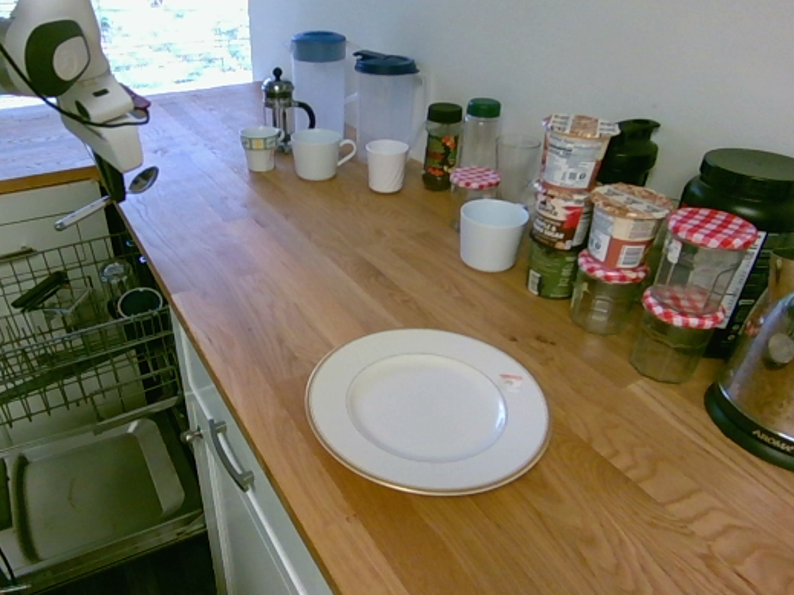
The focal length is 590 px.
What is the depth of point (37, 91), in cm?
71.9
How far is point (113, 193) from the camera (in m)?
0.96
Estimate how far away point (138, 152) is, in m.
0.86
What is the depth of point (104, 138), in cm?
81.8
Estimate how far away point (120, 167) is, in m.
0.85
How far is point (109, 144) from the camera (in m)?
0.82
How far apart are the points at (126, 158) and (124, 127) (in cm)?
4.3
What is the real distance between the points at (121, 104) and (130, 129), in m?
0.04
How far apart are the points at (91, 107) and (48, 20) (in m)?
0.12
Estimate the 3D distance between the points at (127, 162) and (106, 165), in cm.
8.7
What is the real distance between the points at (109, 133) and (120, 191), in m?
0.17
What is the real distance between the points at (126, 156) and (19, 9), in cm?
21.5
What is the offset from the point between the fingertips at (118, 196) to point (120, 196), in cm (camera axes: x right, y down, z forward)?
0.6, 0.2, -0.9
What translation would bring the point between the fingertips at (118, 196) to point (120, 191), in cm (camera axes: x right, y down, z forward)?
0.8, -0.5, -1.6
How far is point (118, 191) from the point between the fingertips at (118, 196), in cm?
2.0
